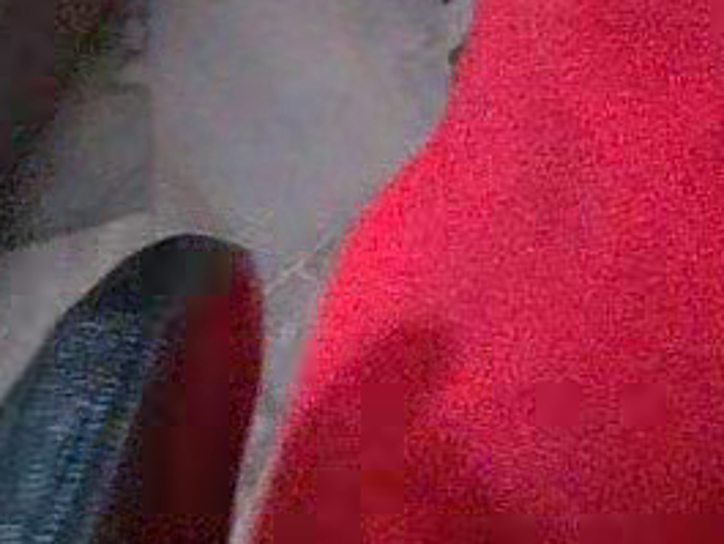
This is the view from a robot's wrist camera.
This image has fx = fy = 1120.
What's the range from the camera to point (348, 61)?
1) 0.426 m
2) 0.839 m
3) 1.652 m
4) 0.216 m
2)
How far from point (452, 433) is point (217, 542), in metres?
0.020 m
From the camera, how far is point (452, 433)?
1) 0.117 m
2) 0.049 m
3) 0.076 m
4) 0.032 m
3)
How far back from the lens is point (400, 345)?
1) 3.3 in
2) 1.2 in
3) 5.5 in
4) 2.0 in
1)
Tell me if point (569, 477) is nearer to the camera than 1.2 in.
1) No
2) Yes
1)
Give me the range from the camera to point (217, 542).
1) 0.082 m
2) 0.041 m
1)
